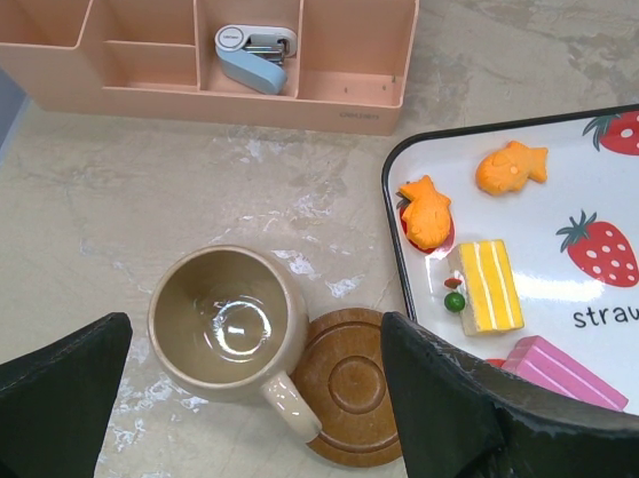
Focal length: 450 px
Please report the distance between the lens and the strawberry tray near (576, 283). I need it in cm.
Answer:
roughly 33.3 centimetres
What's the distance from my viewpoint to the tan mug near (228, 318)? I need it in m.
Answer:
roughly 0.336 metres
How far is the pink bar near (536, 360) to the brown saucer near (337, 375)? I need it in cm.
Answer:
roughly 13.3 centimetres
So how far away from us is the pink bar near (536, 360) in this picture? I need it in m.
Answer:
roughly 0.293 metres
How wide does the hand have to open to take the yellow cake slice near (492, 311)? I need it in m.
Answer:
roughly 0.035 metres
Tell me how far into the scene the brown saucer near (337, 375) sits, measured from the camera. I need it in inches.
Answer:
roughly 12.7 inches
